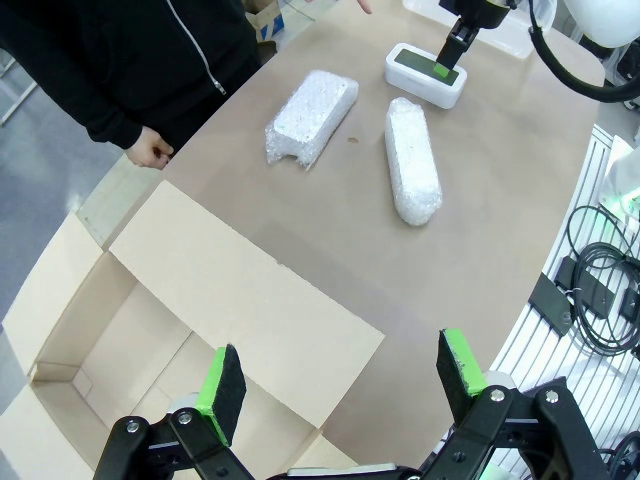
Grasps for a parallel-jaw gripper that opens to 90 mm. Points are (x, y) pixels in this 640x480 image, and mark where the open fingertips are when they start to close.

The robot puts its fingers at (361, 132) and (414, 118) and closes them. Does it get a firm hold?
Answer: No

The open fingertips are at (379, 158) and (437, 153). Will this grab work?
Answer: Yes

